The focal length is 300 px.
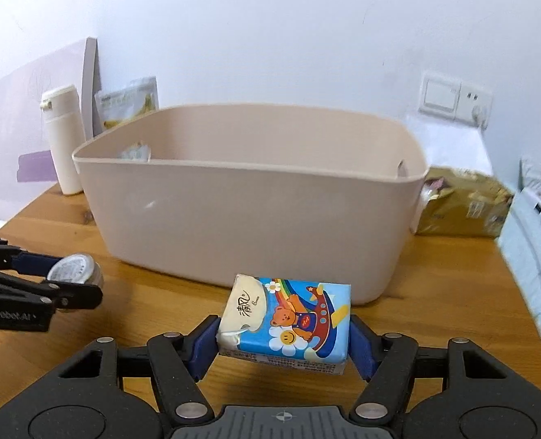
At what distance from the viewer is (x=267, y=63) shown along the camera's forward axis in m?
0.590

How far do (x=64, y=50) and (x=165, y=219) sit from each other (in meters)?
0.766

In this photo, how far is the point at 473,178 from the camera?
1.005ft

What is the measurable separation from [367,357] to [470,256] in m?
0.272

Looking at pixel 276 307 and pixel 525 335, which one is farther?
pixel 525 335

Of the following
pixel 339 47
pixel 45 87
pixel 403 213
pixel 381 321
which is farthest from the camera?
pixel 45 87

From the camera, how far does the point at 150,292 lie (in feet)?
0.817

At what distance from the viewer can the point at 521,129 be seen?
0.511 m

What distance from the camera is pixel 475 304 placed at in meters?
0.226

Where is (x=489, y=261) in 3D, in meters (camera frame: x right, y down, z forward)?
(0.247, 0.041, 0.278)

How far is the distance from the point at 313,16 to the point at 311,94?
175 mm

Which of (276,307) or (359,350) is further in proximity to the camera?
(276,307)

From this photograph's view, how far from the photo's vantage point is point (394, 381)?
2.50 inches

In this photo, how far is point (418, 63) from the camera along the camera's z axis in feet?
1.697

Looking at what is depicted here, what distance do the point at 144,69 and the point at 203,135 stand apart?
433 mm

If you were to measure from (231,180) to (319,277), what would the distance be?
0.299 ft

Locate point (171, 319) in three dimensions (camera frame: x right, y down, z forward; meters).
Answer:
(-0.079, 0.077, 0.224)

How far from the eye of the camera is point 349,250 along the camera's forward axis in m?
0.190

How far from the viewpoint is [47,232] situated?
1.107 feet

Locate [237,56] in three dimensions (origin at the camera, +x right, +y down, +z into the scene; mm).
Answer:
(-73, -354, 592)

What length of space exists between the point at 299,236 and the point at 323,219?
0.020 meters

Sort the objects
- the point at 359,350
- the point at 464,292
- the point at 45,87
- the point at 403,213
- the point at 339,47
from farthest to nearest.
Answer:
1. the point at 45,87
2. the point at 339,47
3. the point at 464,292
4. the point at 403,213
5. the point at 359,350

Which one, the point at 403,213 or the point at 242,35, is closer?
the point at 403,213
